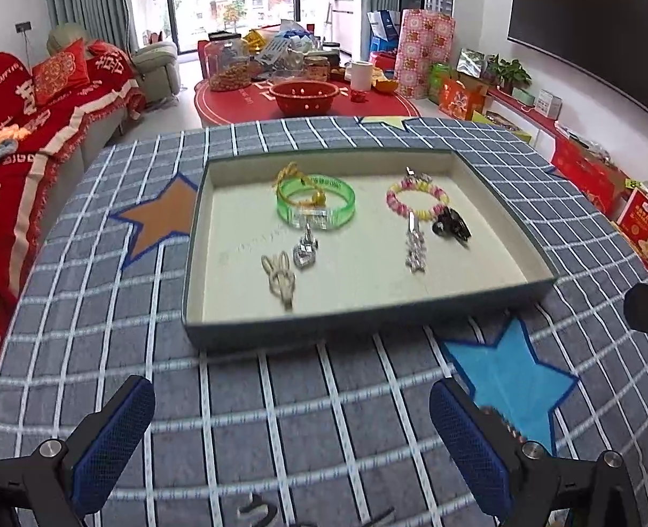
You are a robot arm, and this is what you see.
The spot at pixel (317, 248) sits 27.2 centimeters from the camera.
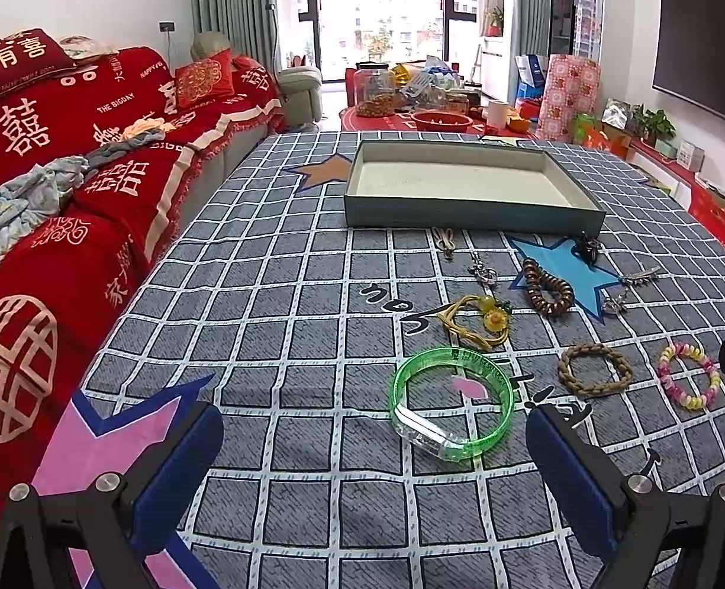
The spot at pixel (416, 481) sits 17.3 centimeters from the camera.
